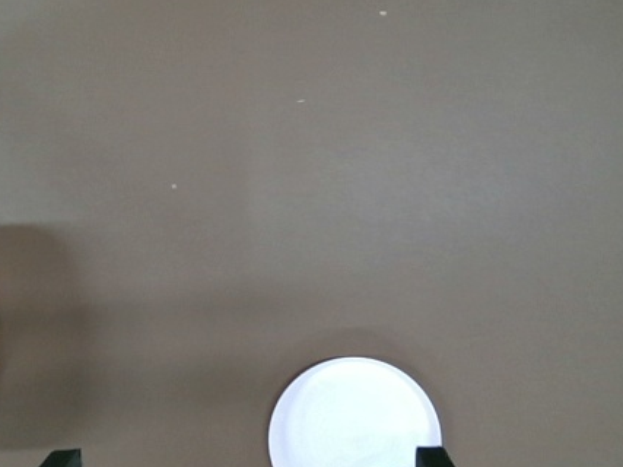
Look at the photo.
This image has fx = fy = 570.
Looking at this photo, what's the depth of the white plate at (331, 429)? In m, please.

around 0.610 meters

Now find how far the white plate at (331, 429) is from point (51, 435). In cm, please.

around 32.0 centimeters

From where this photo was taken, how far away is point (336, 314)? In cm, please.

around 61.8 centimeters

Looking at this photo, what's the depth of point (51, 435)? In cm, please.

around 62.2 centimeters

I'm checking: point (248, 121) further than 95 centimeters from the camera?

no

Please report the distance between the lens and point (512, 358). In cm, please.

around 61.4 centimeters

